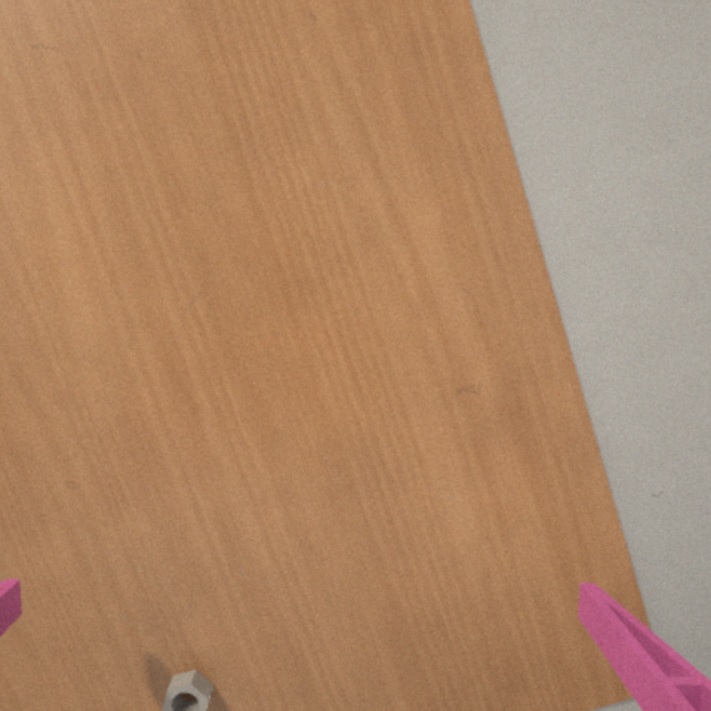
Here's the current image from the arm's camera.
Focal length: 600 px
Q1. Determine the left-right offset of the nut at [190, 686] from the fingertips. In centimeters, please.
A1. left 3

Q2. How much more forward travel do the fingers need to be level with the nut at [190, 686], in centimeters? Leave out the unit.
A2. 2

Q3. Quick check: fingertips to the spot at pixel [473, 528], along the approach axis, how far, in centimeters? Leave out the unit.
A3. 2

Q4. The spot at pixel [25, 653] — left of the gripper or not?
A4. yes

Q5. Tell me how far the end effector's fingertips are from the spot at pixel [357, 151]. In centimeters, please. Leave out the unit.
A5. 9

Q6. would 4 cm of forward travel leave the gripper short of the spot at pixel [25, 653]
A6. no

